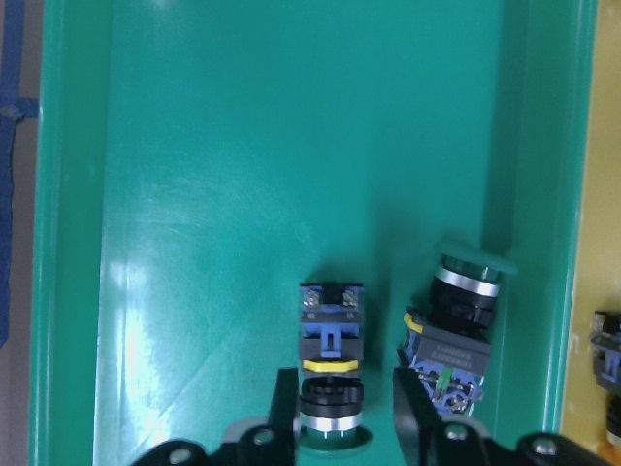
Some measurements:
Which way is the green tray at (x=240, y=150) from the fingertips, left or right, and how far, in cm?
Left: 4.9 cm
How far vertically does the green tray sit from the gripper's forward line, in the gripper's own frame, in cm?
Up: 9.1 cm
